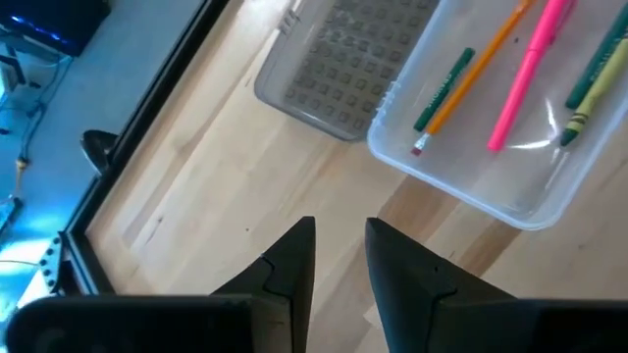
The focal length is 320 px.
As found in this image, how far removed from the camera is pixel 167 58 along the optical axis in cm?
41.0

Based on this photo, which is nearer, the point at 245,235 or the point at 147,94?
the point at 245,235

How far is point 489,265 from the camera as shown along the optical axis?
224mm

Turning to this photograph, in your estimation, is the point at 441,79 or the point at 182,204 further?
the point at 182,204

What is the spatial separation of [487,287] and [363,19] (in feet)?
0.970

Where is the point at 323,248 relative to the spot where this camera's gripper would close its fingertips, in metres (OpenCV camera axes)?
(-0.004, 0.043, 0.175)

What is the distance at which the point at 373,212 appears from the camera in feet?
0.885

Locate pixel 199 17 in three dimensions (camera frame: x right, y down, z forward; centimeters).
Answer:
(-14.9, -20.7, 40.1)

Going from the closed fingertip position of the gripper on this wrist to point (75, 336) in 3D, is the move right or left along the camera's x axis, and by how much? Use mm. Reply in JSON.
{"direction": "left", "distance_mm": 37}

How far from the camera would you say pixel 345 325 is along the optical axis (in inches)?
10.35

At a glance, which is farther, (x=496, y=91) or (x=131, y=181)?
(x=131, y=181)

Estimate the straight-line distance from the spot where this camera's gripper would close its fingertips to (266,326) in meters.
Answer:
0.072

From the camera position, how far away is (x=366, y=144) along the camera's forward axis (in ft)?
0.930

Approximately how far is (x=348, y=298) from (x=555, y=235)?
15.7 cm

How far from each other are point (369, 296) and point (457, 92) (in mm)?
177

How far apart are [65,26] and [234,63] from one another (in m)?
2.819

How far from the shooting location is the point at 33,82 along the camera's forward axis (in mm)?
2600

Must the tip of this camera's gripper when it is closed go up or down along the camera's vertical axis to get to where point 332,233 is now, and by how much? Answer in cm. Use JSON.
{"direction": "down", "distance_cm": 2.9}

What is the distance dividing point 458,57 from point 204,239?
0.304 m

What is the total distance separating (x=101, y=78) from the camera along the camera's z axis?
2.314 m

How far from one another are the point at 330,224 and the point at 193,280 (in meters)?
0.172

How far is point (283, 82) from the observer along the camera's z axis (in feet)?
1.083

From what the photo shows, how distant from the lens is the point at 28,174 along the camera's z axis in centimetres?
248.1

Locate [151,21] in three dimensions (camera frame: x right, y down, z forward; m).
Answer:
(-1.140, -1.097, 2.175)

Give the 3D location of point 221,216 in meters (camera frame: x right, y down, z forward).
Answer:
(-0.103, 0.040, 0.344)

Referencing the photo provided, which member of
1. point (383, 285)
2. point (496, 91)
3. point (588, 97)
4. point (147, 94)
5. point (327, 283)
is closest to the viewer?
point (383, 285)

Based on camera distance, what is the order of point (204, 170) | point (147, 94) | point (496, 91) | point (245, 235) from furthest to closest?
point (147, 94)
point (204, 170)
point (245, 235)
point (496, 91)
